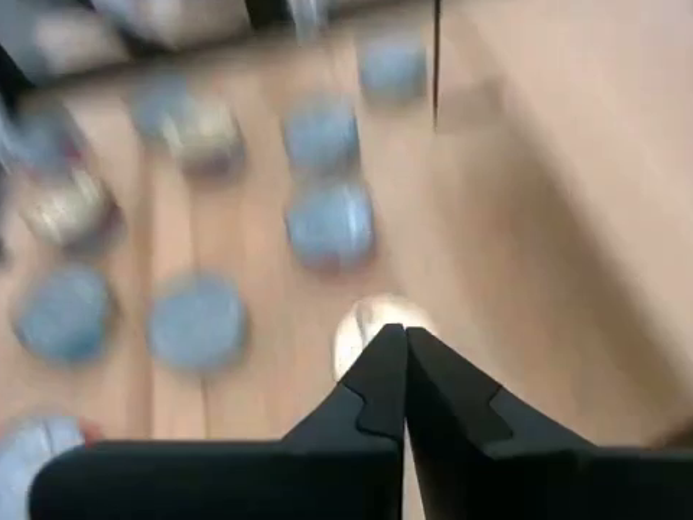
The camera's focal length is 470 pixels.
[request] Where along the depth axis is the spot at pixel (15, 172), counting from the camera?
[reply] 0.596 m
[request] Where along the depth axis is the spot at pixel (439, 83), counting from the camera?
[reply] 0.573 m
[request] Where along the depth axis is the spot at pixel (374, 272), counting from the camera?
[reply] 0.441 m
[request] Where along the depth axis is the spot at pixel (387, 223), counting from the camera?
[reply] 0.469 m
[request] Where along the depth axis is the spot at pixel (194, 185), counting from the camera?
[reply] 0.538 m
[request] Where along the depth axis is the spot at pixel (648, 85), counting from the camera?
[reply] 0.316 m
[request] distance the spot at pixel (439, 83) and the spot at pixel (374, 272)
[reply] 0.280 m
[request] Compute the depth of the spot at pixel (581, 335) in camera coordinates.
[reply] 0.377 m
